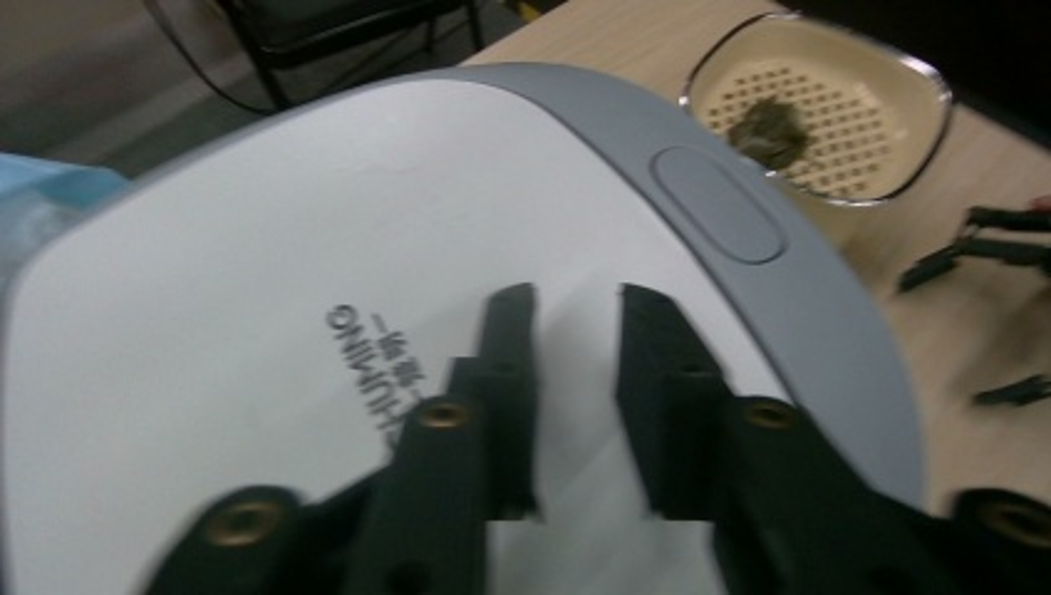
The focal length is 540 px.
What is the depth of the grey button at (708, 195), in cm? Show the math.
Real size: about 3.8 cm
Edge pixels: (664, 151), (771, 258)
Size in pixels = sqrt((771 - 664)^2 + (258 - 151)^2) = 151 px
Depth = focal length * real size / size in pixels = 540 * 3.8 / 151 = 13.6 cm
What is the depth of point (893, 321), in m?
0.401
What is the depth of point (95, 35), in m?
1.516
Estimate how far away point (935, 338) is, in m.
0.394
